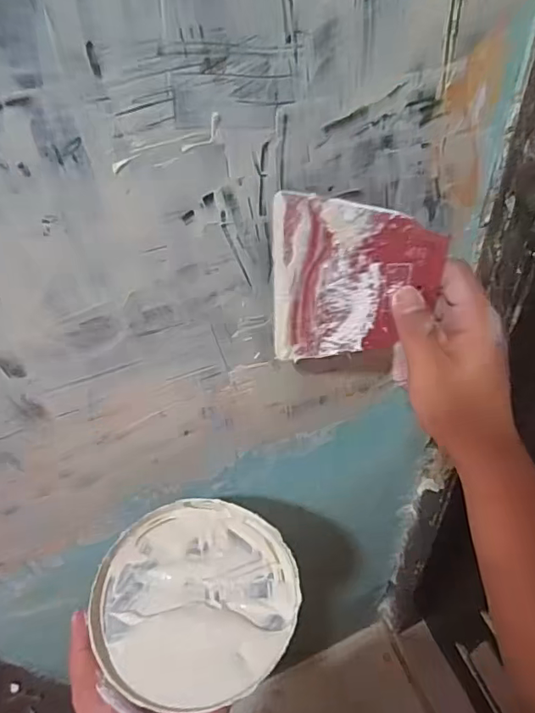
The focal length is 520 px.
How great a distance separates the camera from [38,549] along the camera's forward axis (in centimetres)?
49.3

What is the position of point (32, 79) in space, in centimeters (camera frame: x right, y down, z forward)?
(-10.2, -12.0, 23.5)

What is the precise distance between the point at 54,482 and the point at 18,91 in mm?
303

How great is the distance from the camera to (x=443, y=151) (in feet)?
1.13

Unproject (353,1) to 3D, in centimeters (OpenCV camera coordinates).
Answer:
(4.3, -17.4, 26.1)

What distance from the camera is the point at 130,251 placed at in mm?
311

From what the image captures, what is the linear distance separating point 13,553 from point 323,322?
1.183ft

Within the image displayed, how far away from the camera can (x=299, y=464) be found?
0.58m

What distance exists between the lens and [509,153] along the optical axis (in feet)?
1.17

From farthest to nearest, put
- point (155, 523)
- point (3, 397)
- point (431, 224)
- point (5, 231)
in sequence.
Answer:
point (155, 523) > point (431, 224) > point (3, 397) > point (5, 231)

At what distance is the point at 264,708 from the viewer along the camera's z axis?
1238 mm

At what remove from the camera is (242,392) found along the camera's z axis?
0.45 meters

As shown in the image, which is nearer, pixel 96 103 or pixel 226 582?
pixel 96 103

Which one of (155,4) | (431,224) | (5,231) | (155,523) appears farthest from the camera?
(155,523)

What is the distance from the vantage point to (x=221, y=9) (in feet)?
0.80

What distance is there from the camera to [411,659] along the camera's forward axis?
1.24m

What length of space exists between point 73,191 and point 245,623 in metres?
0.32

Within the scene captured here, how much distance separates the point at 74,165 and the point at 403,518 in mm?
720

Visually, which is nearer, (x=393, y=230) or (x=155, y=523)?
(x=393, y=230)

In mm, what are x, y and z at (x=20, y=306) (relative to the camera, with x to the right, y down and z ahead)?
(-143, -28, 308)

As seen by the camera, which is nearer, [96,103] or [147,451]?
[96,103]

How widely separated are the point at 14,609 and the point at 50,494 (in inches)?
7.30

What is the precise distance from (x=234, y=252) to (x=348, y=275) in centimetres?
7.5
